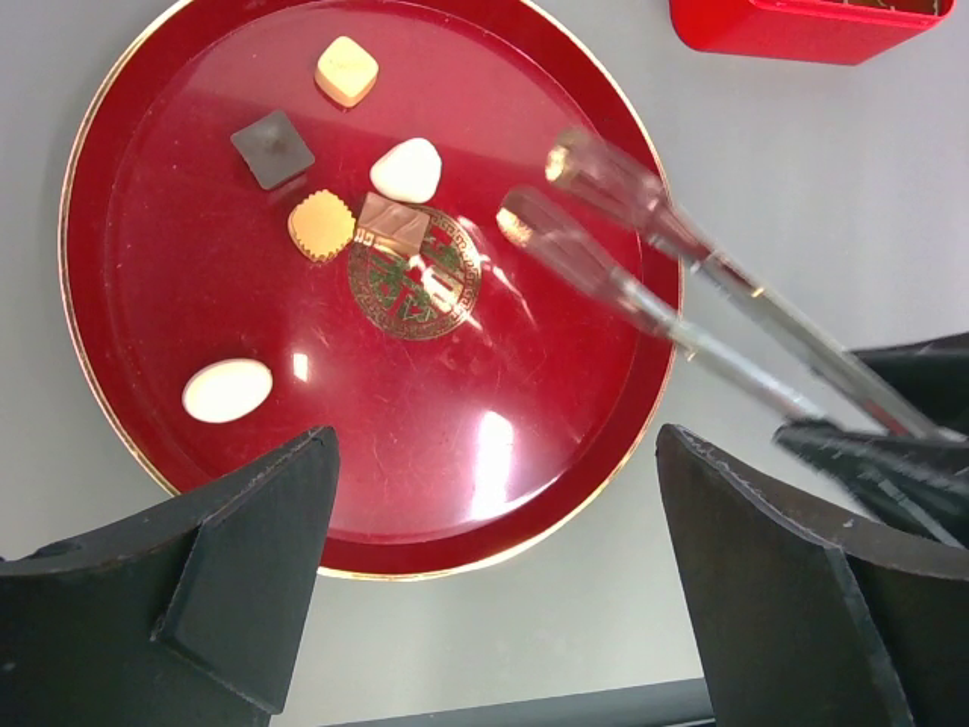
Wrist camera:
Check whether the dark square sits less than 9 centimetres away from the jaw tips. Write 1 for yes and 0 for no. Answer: 0
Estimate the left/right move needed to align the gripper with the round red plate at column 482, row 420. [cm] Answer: 0.7 centimetres to the left.
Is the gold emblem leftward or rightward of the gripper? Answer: Left.
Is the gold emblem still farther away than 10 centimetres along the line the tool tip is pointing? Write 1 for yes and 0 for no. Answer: 1
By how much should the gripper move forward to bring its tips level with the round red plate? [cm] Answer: 10.1 centimetres.
